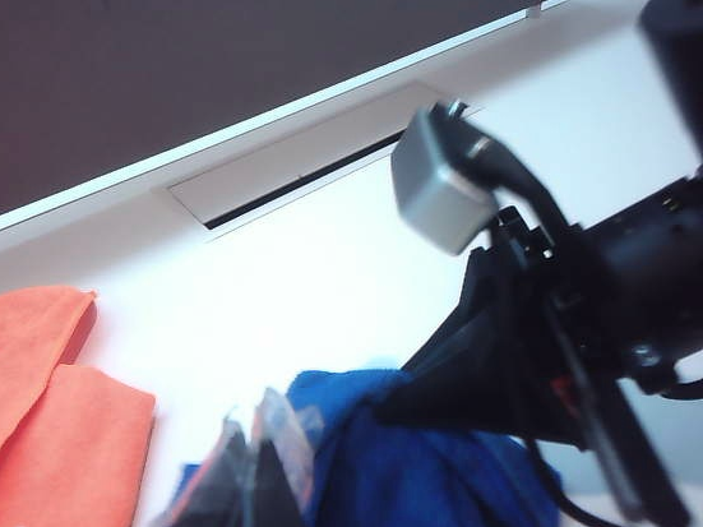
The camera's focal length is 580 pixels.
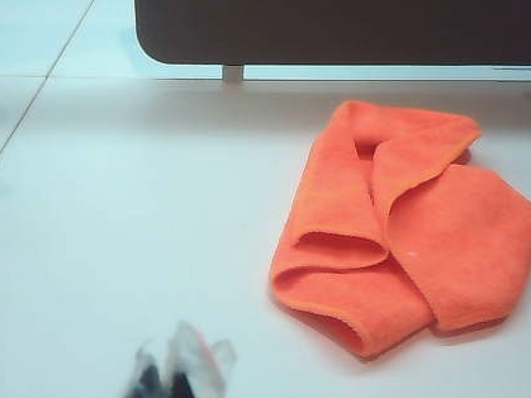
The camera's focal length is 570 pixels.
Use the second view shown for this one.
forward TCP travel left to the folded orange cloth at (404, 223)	10 inches
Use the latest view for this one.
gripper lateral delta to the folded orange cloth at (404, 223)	5 inches to the right
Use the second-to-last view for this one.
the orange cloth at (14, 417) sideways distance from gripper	7 inches to the left
